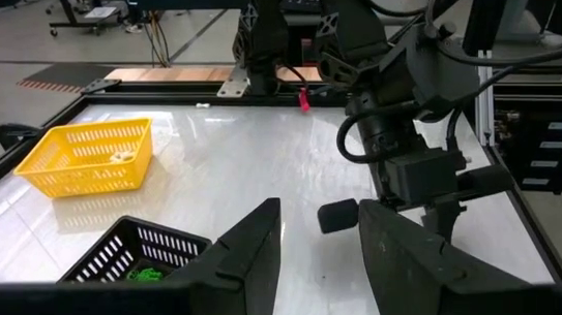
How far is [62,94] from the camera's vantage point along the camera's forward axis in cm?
270.9

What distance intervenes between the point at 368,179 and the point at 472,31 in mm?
293

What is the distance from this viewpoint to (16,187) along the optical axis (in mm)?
499

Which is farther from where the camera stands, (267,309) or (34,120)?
(34,120)

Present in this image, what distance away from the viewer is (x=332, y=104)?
0.612m

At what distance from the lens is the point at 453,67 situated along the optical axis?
26.9 cm

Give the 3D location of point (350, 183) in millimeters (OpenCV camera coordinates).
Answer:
(94, 35, 452)

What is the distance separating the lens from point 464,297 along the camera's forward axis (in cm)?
5.3

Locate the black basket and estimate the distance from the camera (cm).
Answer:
(145, 272), 35.2 cm

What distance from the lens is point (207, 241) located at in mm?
325

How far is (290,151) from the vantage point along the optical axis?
1.696 feet

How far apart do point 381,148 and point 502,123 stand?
411mm

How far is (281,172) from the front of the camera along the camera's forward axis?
1.571ft

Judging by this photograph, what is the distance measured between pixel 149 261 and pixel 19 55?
4181 mm

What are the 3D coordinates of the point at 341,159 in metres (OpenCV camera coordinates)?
(0.089, 0.003, 0.494)

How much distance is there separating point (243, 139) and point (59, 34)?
175.88 inches

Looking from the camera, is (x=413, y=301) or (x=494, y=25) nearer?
(x=413, y=301)

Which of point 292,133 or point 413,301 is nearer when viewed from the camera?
point 413,301
